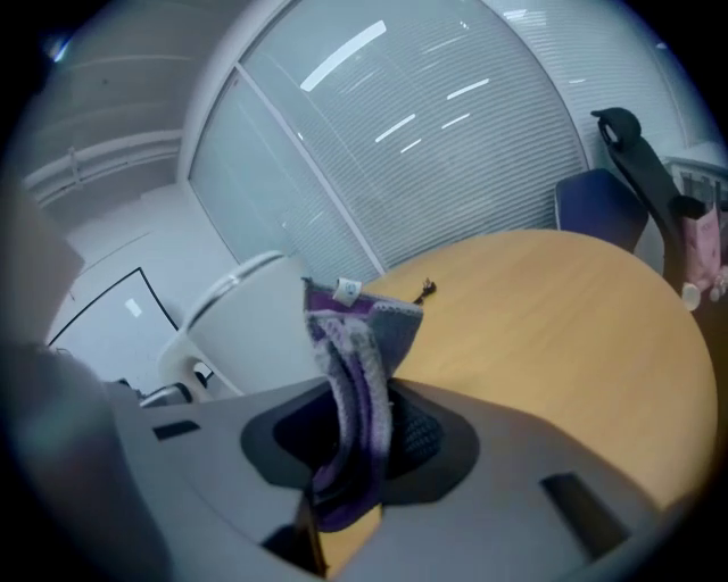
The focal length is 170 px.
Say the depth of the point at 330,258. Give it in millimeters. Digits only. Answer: 954
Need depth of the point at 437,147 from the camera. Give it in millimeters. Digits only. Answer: 514
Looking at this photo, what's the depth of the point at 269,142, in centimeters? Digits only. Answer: 67.9
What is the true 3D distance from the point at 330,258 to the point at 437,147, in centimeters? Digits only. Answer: 74.3
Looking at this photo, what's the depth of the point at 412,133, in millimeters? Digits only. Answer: 514
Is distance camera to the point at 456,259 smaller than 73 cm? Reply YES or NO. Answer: YES
